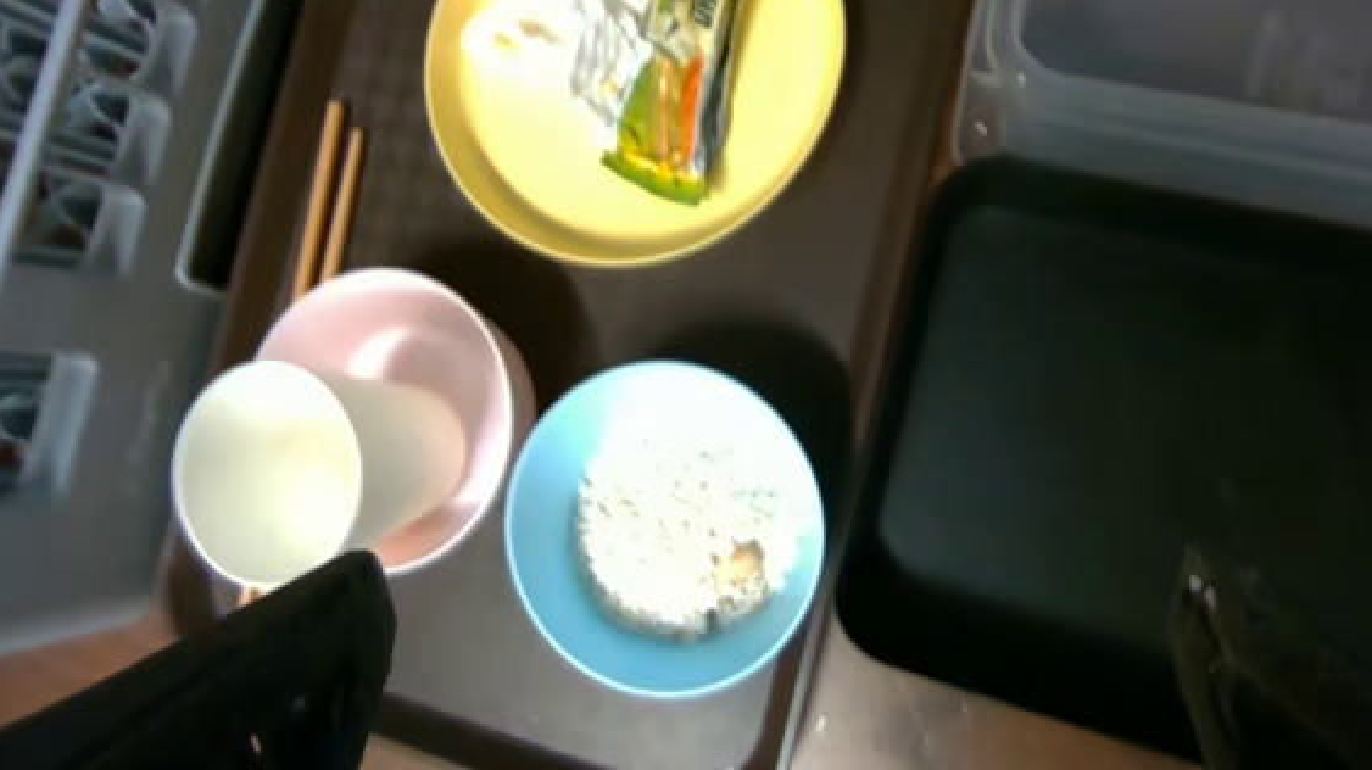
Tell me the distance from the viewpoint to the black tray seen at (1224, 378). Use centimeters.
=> roughly 30 centimeters
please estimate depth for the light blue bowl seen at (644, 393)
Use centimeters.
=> roughly 32 centimeters
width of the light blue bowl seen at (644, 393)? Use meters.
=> roughly 0.12 meters
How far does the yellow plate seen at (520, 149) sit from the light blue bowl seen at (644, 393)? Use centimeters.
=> roughly 13 centimeters
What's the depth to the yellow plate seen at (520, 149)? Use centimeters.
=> roughly 35 centimeters
